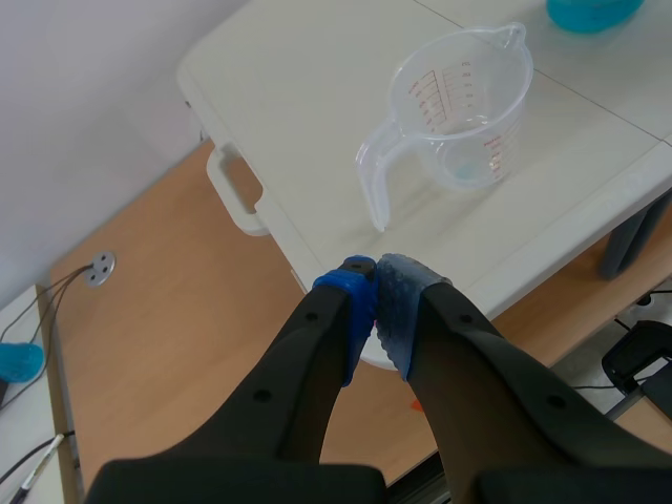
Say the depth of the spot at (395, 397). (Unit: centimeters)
Around 49.5 cm.
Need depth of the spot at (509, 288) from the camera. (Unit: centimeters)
Depth: 28.4 cm.
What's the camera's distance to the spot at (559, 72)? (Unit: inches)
I'd say 13.5 in.
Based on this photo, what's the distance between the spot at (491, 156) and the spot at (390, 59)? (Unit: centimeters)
Looks like 19.9 cm.
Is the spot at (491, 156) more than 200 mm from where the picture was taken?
yes
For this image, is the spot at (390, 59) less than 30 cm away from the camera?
no
